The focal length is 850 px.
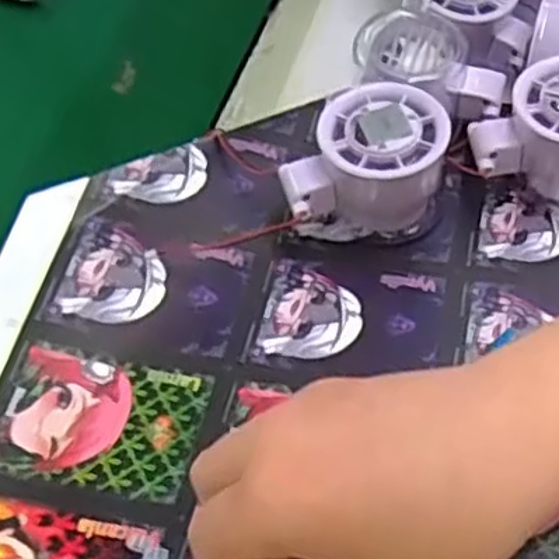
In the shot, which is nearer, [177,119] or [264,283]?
[264,283]

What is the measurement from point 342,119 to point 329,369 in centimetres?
11.3

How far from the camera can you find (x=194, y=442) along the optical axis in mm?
357

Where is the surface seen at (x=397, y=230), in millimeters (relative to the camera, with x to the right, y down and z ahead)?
(57, -24, 404)

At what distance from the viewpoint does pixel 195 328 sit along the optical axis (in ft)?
1.271

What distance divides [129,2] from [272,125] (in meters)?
0.220

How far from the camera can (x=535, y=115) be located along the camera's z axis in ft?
1.231

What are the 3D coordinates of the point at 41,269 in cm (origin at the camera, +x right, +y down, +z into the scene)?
(-10.5, -0.5, 39.5)

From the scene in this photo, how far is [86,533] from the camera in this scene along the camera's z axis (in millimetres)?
339

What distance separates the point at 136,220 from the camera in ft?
1.358

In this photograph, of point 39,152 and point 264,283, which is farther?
point 39,152

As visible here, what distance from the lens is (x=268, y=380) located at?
369 mm

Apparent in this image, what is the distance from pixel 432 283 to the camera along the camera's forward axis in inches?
15.29

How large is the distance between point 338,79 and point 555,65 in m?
0.125

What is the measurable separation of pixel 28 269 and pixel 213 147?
108 millimetres

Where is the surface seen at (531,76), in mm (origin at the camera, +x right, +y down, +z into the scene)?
(119, -96, 386)

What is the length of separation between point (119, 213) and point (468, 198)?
171 mm

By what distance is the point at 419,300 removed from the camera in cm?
38.5

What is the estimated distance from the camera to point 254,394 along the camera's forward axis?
1.203ft

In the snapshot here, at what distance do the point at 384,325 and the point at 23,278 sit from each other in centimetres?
16.3
